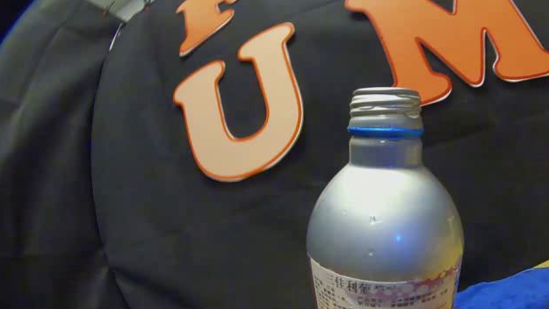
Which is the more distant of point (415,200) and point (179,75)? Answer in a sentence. Ranking point (415,200) and point (179,75) by depth, the farther comes out as point (179,75).
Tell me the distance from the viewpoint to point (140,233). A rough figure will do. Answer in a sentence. The z-distance from the camera to point (140,233) is 23 inches.
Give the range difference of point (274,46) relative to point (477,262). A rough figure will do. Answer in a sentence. Relative to point (477,262), point (274,46) is further back by 7 inches.
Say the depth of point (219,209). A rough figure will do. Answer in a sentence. The camera sees point (219,209) at a depth of 20 inches.
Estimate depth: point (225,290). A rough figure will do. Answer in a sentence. Measured from the camera, point (225,290) is 20 inches away.
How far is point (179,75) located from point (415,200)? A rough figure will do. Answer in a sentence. The straight-line distance between point (179,75) and point (415,200) is 26 inches.
